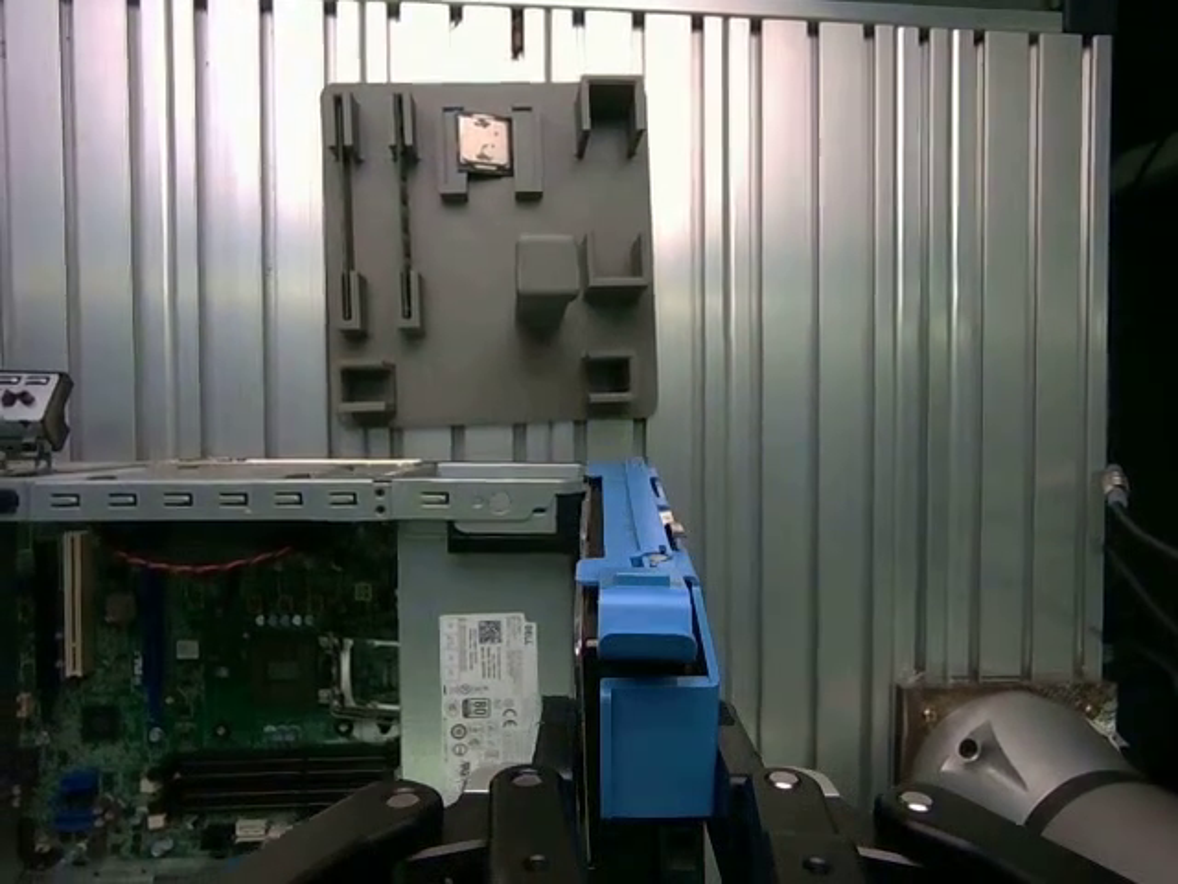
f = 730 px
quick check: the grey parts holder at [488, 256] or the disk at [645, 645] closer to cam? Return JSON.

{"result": "disk"}

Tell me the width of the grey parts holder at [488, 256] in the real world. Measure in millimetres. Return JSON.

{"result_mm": 200}

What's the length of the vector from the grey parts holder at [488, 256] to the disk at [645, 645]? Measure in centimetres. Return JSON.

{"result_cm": 37.9}

